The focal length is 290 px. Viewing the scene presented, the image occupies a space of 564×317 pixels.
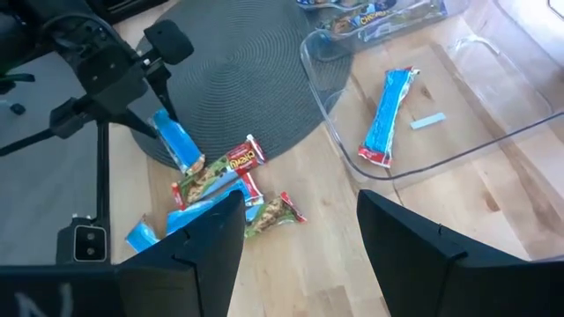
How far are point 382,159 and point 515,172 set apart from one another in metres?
0.135

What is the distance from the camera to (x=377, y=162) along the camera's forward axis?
1.042ft

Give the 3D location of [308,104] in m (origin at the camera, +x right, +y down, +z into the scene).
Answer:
(0.038, -0.069, 0.381)

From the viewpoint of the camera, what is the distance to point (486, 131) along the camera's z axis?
318 millimetres

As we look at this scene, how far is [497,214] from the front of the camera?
0.941ft

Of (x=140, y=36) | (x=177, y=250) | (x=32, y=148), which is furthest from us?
(x=32, y=148)

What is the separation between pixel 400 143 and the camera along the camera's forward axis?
0.335 m

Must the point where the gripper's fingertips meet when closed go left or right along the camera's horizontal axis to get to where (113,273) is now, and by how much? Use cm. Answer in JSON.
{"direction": "left", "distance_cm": 3.1}

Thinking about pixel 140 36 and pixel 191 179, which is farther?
pixel 140 36

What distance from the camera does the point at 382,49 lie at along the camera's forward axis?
0.387 meters

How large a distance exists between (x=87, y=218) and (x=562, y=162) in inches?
21.45

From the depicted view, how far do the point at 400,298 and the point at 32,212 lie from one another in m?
1.846

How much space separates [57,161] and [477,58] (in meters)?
1.822

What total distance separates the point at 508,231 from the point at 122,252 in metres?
0.438

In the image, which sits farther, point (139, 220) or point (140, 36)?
point (140, 36)

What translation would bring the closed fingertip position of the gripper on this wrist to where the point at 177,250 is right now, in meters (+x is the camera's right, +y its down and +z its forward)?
(-0.033, 0.003, -0.045)

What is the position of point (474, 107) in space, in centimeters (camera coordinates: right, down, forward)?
(22.6, -5.6, 33.0)

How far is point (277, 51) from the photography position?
16.73 inches

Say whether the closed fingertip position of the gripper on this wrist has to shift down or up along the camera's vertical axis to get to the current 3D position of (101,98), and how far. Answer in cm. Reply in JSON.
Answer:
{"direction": "up", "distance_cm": 7.4}

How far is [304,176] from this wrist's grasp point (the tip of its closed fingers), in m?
0.239

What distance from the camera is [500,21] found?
36.3 centimetres

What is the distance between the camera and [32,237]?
1347mm

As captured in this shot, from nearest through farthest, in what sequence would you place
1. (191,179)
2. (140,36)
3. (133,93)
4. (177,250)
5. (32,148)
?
(177,250) → (133,93) → (191,179) → (140,36) → (32,148)

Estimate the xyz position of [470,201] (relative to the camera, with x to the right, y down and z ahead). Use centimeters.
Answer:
(19.8, 4.7, 29.7)

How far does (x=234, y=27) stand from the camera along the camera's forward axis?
46.4 centimetres

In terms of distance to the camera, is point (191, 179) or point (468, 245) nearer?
point (468, 245)

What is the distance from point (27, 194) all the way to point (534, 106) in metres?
1.966
